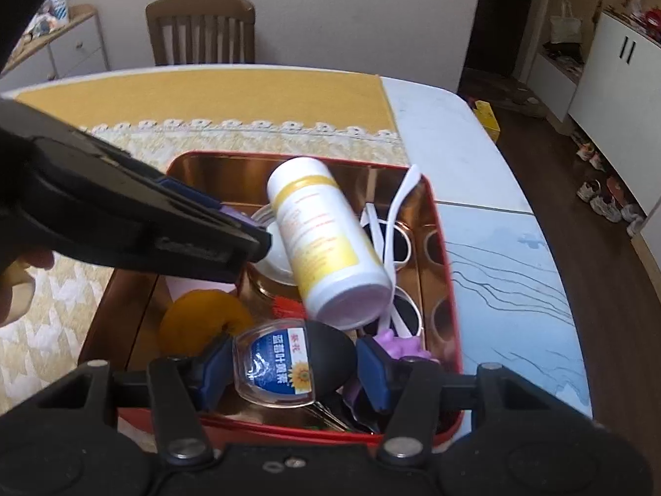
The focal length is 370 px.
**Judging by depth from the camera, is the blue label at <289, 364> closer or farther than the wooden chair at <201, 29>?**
closer

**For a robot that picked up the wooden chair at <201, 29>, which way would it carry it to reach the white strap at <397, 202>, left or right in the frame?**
right

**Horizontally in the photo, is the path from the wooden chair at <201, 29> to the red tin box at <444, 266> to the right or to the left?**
right

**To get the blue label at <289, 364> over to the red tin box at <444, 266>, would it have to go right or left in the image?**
right

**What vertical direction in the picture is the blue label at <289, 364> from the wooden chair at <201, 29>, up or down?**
down

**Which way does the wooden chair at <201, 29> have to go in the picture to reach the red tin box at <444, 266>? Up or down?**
down

